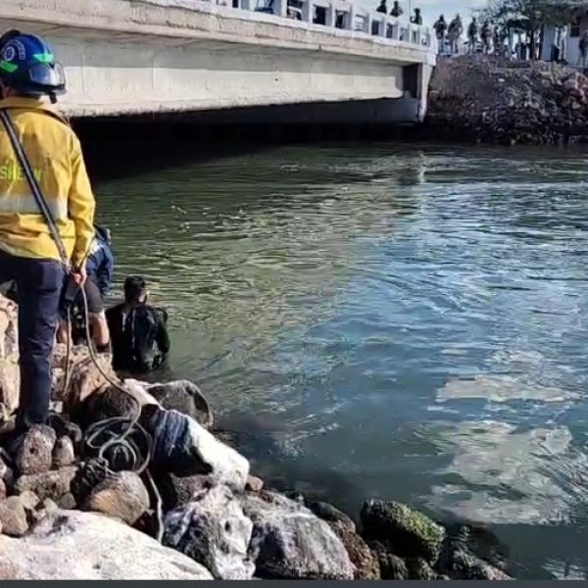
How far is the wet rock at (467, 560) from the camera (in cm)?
507.8
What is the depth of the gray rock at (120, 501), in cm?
487.1
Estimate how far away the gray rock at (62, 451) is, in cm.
521.1
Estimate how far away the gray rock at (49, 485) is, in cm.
491.4
